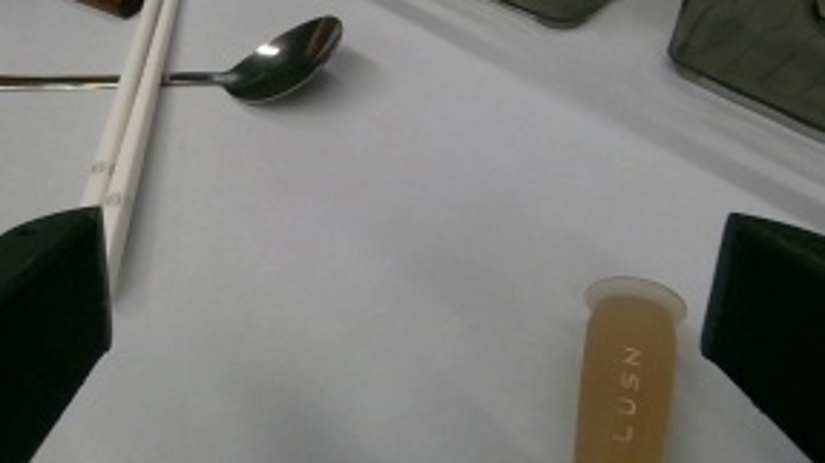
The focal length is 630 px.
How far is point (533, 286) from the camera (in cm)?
15.7
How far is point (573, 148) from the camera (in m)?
0.187
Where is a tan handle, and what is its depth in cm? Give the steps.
Pixel: (628, 412)
Edge pixels: (580, 399), (671, 406)
Span in pixels = sqrt((671 - 580)^2 + (406 - 399)^2) = 91 px
Actual span: about 1.7 cm
Distance from the camera = focal length * actual span / span in pixels = 630 * 1.7 / 91 = 11.8 cm
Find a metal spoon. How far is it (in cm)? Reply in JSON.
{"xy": [288, 70], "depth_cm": 21.4}
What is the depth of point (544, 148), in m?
0.189
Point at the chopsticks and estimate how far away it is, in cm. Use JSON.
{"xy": [142, 79], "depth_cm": 24.1}
